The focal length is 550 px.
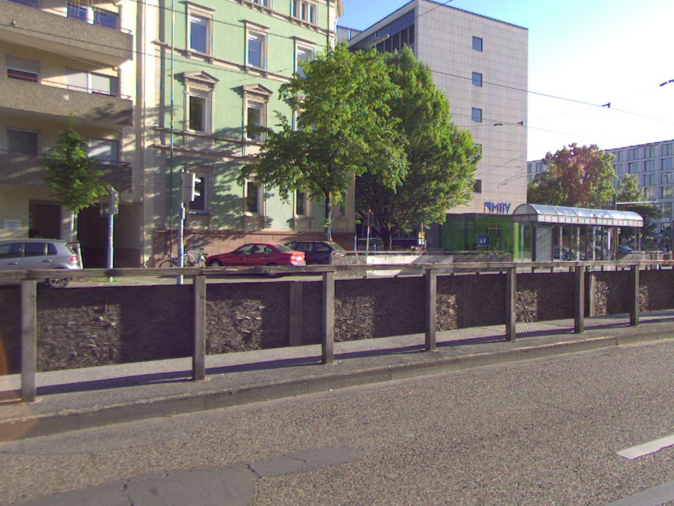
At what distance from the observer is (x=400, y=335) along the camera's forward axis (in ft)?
24.8

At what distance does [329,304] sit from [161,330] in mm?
1835

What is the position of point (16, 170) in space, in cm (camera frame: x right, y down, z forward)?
(-1209, -300, 2117)

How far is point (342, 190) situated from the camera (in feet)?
111

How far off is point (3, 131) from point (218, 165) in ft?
31.4

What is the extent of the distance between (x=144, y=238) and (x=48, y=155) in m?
6.65

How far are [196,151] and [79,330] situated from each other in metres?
24.1

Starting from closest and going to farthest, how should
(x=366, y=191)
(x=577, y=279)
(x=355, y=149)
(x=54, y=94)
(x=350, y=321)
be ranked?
(x=350, y=321)
(x=577, y=279)
(x=54, y=94)
(x=355, y=149)
(x=366, y=191)

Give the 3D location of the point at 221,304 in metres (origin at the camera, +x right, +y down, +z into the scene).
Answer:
(-1.14, 0.49, 5.53)

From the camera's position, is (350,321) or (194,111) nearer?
(350,321)

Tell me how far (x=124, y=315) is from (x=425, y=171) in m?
32.0

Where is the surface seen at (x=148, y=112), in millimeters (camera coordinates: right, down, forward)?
(-8854, -6360, 26037)

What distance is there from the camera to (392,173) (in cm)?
2963

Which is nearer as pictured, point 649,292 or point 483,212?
point 649,292

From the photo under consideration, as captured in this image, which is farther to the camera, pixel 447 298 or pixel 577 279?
pixel 577 279

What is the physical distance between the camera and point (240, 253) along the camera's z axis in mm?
23537

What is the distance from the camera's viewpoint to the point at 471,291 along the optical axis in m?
7.28

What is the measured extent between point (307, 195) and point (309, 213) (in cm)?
103

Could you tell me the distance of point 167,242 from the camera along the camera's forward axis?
2686cm

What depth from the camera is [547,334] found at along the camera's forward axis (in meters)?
7.56

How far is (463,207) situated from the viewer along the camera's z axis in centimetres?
5189

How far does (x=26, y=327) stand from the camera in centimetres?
468

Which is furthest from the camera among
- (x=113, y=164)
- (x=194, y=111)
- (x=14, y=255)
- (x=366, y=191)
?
(x=366, y=191)
